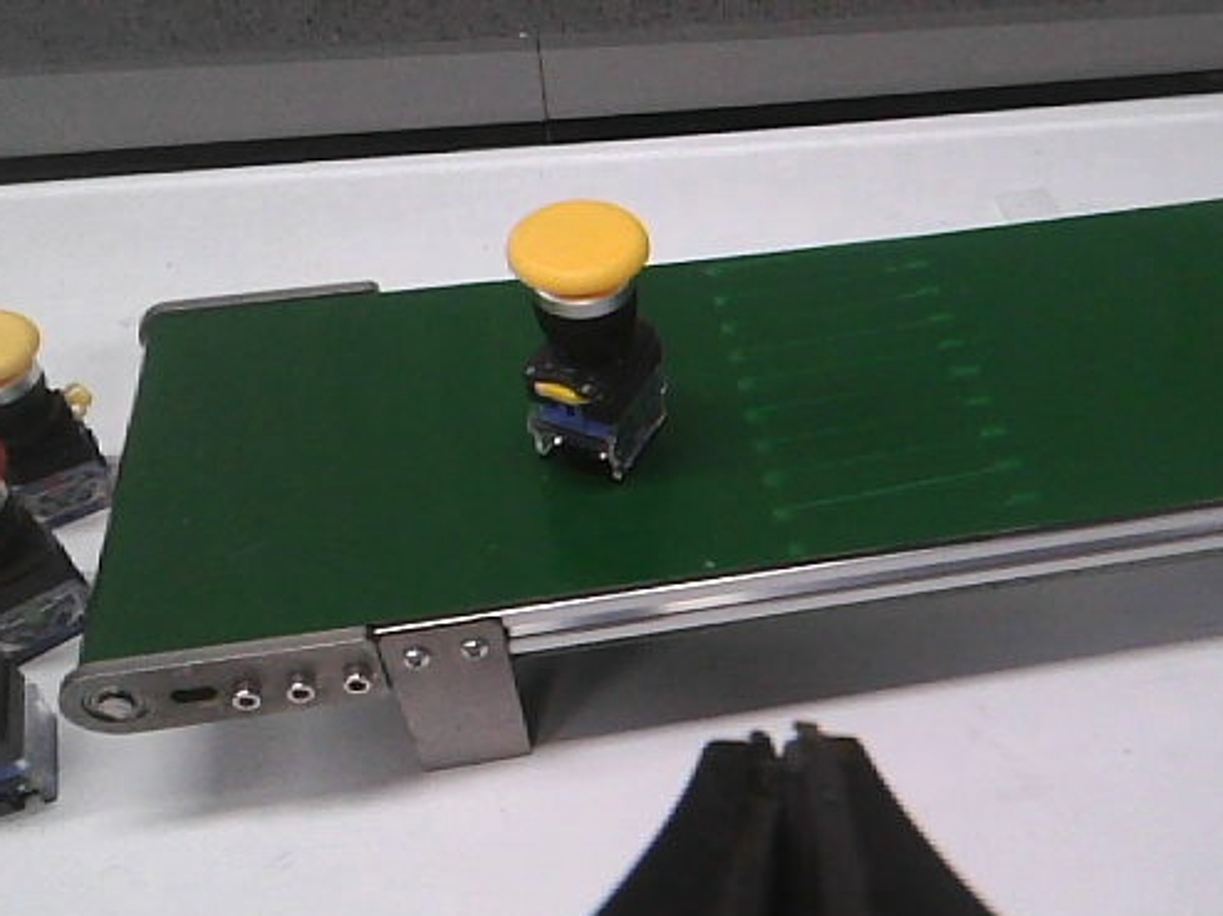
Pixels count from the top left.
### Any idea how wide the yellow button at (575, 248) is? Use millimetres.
36mm

